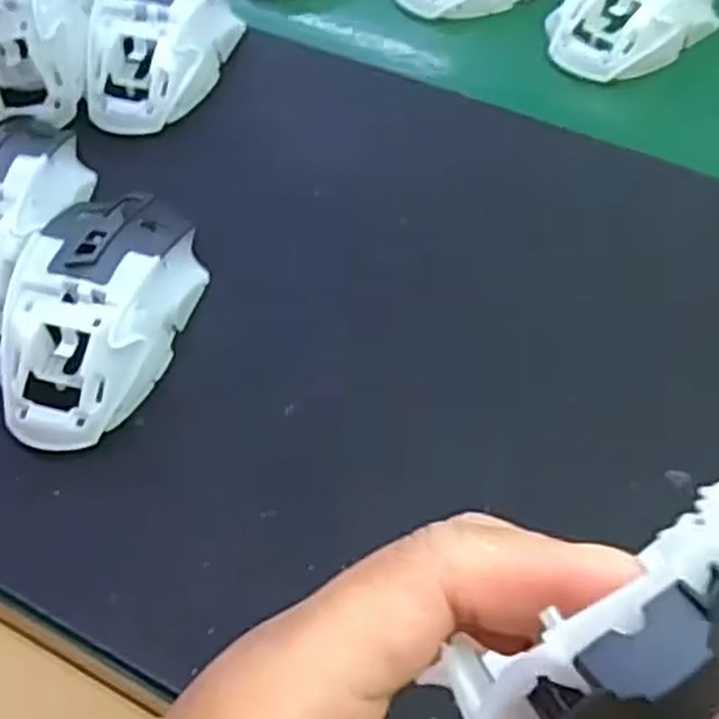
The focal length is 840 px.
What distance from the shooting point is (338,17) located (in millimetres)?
464

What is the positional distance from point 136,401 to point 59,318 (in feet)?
0.142

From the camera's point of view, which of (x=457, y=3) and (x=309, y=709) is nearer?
(x=309, y=709)

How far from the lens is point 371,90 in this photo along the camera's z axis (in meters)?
0.420

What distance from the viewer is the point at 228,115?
16.15 inches

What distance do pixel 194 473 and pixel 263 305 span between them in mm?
79

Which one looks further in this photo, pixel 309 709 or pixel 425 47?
pixel 425 47

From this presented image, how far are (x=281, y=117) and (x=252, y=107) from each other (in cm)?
1.7

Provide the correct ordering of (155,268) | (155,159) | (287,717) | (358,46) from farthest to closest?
(358,46)
(155,159)
(155,268)
(287,717)

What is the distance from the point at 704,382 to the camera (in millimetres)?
363

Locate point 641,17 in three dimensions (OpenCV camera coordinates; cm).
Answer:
(14.3, -17.5, 43.5)

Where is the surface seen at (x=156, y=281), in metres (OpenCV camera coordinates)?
(-0.081, -0.031, 0.328)

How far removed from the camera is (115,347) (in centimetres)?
31.1

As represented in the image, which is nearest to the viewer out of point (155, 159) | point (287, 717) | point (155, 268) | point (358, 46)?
point (287, 717)

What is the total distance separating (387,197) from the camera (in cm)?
39.2

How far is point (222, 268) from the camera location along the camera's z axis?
36.0 centimetres

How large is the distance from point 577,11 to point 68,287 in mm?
305

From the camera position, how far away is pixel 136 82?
40.8 cm

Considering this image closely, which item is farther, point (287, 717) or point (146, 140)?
point (146, 140)

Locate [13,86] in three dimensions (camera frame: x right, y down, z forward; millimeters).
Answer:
(-168, -132, 393)

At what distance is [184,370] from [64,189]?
10.3cm

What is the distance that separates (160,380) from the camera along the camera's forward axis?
0.333 metres

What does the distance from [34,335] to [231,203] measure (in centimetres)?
11.2
